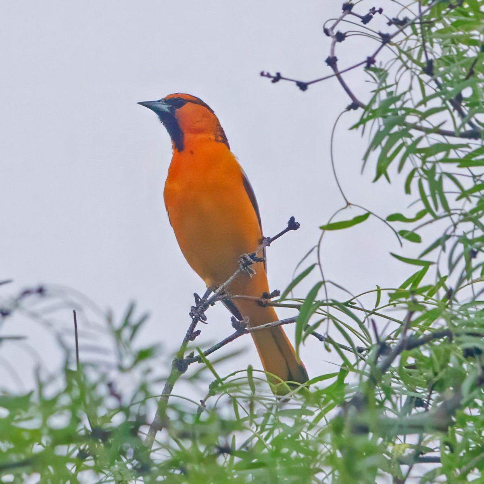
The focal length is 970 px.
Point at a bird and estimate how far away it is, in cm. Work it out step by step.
Pixel: (222, 226)
Endpoints: (171, 95), (285, 393)
Apparent span = √((285 - 171)² + (393 - 95)²) = 319 px
True span ≈ 17.0 cm
Distance from the camera = focal length · true span / apparent span = 970 · 17.0 / 319 = 51.7 cm
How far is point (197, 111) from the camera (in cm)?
58.4
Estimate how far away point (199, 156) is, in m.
0.526
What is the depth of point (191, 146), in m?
0.541
